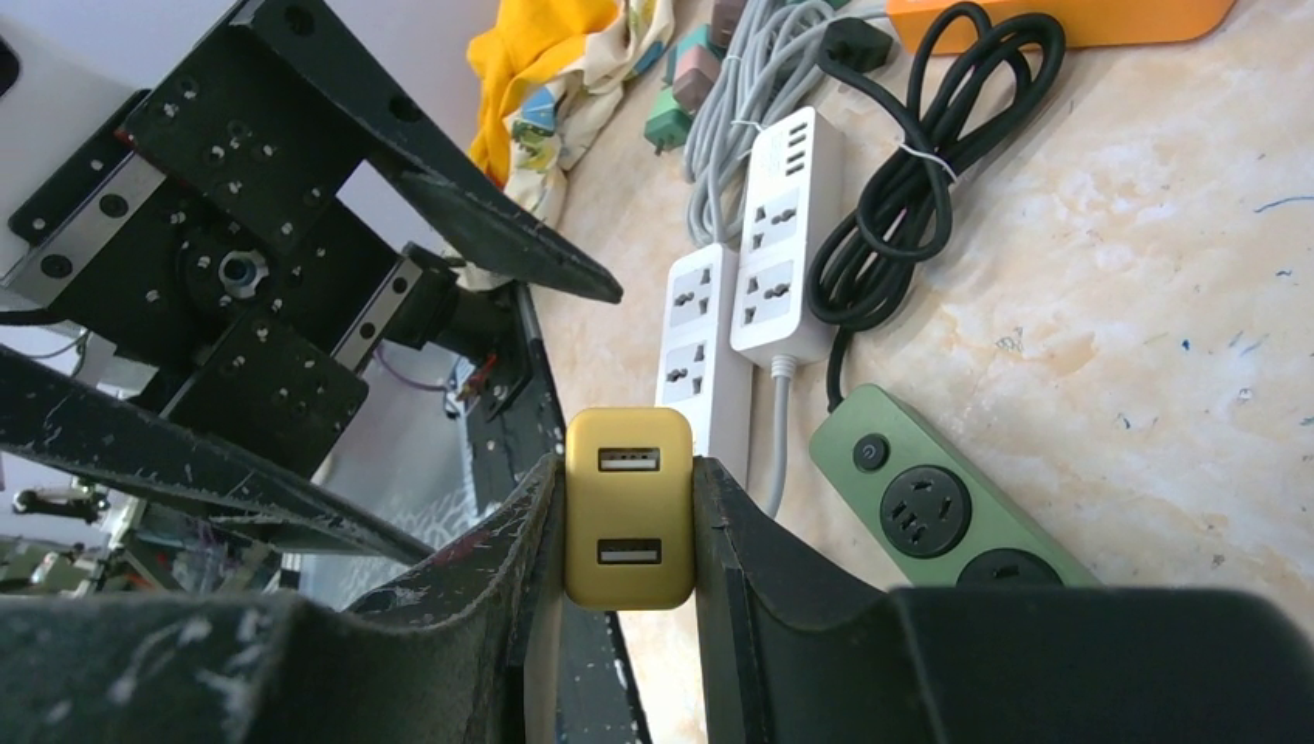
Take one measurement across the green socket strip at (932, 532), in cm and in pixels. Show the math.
Real size ~ 4.7 cm
Edge pixels: (900, 568), (984, 476)
Size in the image = sqrt((984 - 900)**2 + (568 - 476)**2) = 125 px
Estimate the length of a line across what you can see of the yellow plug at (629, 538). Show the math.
Real size ~ 3.9 cm
Edge pixels: (629, 408), (629, 609)
Size in the image = 609 - 408 = 201 px
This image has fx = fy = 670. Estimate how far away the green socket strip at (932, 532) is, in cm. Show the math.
Distance = focal length * real size / size in the image = 670 * 4.7 / 125 = 25.2 cm
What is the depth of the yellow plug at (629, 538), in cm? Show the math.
Distance = focal length * real size / size in the image = 670 * 3.9 / 201 = 13.0 cm
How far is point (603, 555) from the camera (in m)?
0.130
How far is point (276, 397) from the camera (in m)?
0.207
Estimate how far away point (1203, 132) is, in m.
0.262
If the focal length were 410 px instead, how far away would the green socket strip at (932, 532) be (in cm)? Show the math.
Distance = focal length * real size / size in the image = 410 * 4.7 / 125 = 15.4 cm
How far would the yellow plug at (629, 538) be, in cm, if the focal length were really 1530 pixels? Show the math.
Distance = focal length * real size / size in the image = 1530 * 3.9 / 201 = 29.7 cm
